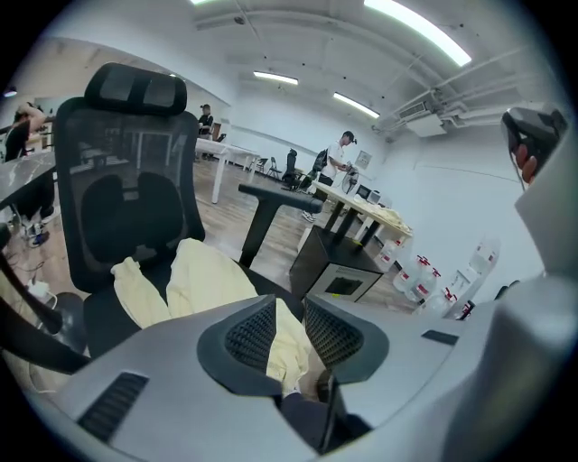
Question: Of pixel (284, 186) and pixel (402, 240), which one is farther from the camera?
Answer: pixel (284, 186)

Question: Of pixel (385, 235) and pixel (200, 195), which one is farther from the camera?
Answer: pixel (385, 235)

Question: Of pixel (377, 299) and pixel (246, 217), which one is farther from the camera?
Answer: pixel (246, 217)

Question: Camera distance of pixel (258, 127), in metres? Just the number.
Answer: 4.44

